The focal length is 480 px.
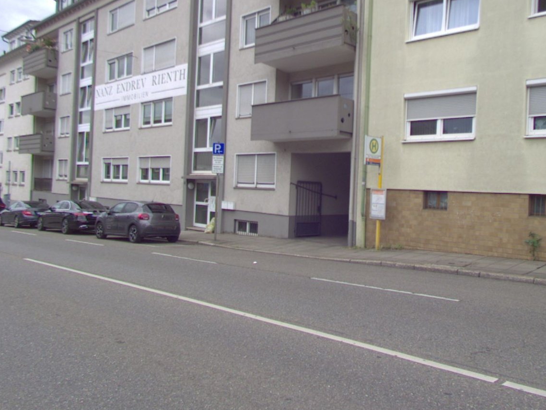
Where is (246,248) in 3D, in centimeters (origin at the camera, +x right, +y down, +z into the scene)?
(-84, 140, 1597)

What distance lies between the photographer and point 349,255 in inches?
540

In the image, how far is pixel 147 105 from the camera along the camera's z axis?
81.5 ft

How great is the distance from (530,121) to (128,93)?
20.8 m

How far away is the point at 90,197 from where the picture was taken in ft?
95.7

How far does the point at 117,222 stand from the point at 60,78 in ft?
64.8

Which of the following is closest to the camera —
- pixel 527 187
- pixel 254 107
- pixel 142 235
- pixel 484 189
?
pixel 527 187

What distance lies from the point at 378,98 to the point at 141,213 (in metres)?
8.86

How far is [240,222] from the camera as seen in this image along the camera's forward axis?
63.8 ft

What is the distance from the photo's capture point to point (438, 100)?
1304cm

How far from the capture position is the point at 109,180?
27597 millimetres

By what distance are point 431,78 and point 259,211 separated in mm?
8168

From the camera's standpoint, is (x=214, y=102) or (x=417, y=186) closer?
(x=417, y=186)

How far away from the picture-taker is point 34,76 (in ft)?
114

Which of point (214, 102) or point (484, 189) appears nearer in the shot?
point (484, 189)

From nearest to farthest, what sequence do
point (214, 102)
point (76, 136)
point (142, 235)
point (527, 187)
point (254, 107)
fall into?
point (527, 187) < point (142, 235) < point (254, 107) < point (214, 102) < point (76, 136)

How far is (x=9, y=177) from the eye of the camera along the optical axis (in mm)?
39669

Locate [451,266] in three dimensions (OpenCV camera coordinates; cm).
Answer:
(417, 138, 1089)

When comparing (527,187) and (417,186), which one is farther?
(417,186)

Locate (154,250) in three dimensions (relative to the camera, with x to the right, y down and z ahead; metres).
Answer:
(-3.61, 1.35, 15.12)

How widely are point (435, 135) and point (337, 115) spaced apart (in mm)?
3023

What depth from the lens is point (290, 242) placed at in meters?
16.9

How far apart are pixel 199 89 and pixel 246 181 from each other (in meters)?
5.25
